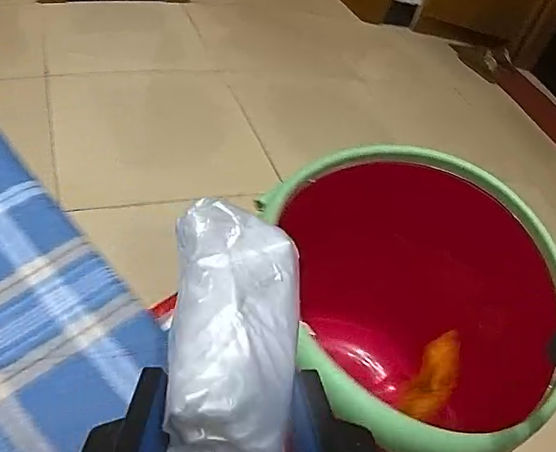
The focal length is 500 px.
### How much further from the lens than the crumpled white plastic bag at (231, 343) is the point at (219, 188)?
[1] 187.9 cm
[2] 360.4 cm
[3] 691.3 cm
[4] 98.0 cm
4

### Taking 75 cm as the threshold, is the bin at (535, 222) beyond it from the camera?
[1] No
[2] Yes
1

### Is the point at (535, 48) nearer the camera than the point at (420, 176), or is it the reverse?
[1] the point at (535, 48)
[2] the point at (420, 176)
2

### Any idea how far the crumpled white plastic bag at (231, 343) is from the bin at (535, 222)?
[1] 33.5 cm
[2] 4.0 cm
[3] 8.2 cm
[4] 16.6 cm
1

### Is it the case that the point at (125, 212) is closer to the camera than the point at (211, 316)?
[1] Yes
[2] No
2

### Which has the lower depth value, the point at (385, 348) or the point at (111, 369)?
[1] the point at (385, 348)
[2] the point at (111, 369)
2

